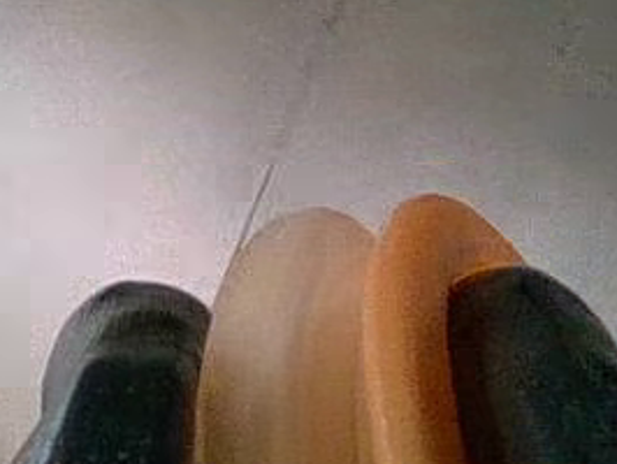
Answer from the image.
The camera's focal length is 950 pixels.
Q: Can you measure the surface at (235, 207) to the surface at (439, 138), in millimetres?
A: ~148 mm.
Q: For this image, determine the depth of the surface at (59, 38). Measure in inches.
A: ~25.8 in.
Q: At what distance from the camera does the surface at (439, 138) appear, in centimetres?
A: ~65.0 cm.
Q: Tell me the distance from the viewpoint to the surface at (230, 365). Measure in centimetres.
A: ~9.2 cm.
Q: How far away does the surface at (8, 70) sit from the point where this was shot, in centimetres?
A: ~65.8 cm.
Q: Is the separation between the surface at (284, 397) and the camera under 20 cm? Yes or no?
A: Yes.
